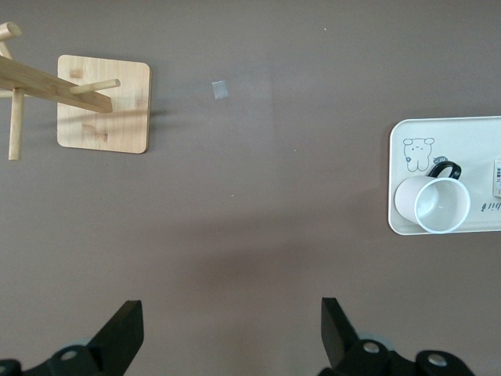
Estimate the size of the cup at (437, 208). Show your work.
Real size: about 10.7 cm
Edges: (422, 175), (449, 231)
Apparent size = sqrt((449 - 422)^2 + (231 - 175)^2) = 62 px
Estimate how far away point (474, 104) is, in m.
0.56
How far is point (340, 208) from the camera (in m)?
0.58
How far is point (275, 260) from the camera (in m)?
0.59
